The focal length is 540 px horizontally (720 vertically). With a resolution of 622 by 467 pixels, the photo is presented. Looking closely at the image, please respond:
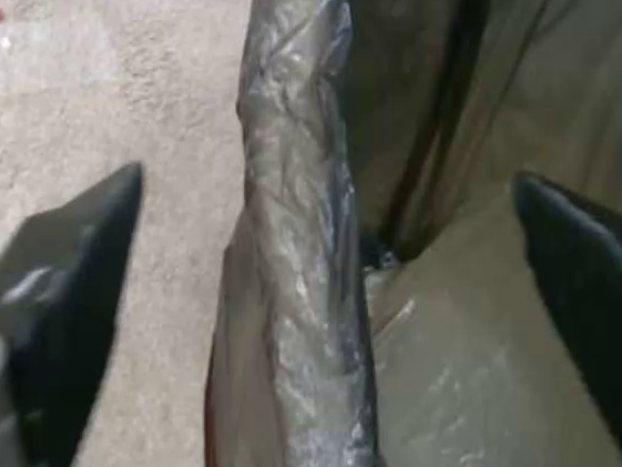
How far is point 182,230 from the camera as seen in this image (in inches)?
12.24

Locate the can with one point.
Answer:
(308, 235)

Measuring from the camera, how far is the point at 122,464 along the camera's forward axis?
27.0cm

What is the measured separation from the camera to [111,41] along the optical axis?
13.04 inches

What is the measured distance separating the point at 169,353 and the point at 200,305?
0.026m

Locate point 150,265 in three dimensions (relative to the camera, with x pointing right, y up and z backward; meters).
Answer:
(-0.091, -0.014, -0.298)

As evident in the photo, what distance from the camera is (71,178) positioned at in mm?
296

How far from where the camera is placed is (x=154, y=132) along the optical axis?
323mm

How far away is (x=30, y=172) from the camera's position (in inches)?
11.38

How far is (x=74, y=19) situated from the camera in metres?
0.328

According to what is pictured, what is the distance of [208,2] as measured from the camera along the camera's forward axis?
367 millimetres

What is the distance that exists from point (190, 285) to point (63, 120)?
0.347 ft

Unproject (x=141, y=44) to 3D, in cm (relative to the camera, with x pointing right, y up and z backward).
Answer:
(-11.0, 9.2, -33.7)
